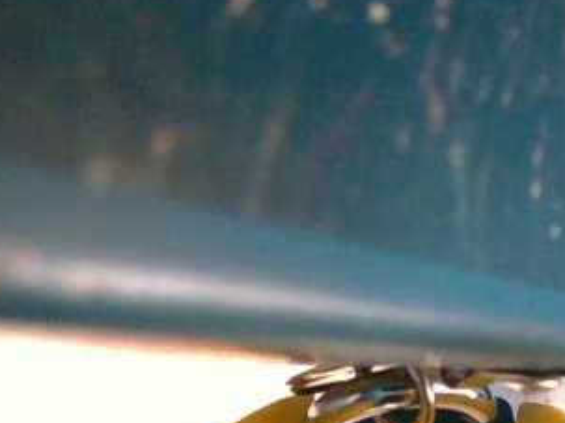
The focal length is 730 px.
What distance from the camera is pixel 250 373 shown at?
15.2 centimetres

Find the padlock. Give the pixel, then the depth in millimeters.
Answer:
(357, 399), 82 millimeters

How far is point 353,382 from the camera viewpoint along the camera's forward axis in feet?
0.273

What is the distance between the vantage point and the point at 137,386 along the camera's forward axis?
5.28 inches

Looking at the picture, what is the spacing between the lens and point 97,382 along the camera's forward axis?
0.129m

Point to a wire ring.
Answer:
(401, 403)

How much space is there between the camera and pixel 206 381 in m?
0.144

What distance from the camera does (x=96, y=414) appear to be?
0.423 ft

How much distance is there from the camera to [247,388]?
5.95 inches

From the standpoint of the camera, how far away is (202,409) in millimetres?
144
